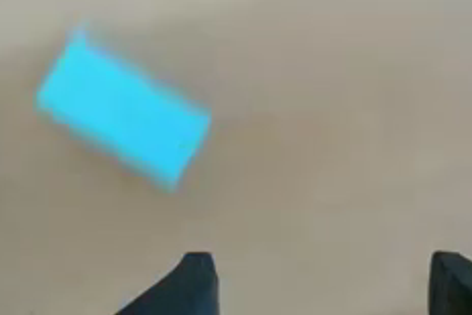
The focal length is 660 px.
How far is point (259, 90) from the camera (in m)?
0.263
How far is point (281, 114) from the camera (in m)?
0.266
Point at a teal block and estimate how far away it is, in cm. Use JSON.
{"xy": [123, 110], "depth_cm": 25.4}
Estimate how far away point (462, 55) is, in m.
0.272
